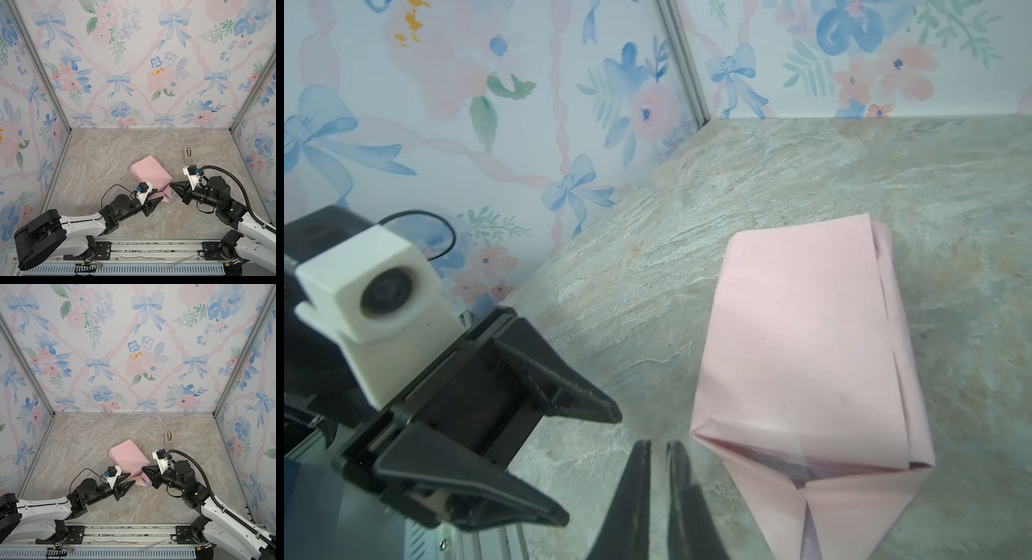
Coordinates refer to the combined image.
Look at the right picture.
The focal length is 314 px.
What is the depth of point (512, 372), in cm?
19.0
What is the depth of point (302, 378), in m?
0.175
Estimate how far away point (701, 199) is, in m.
0.568
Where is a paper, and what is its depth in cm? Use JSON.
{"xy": [801, 339], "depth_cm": 22.8}
